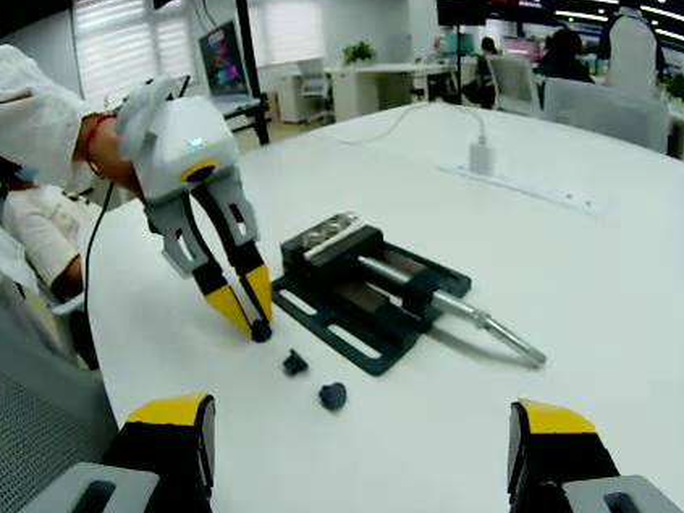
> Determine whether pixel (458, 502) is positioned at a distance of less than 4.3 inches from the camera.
no
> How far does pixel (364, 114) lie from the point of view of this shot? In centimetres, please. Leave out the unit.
391.8
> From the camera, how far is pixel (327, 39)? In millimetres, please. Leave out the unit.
4812
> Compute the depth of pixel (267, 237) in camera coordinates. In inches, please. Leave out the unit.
16.8
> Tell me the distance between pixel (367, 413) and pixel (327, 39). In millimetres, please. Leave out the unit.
5872
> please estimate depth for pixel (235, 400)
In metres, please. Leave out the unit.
0.229
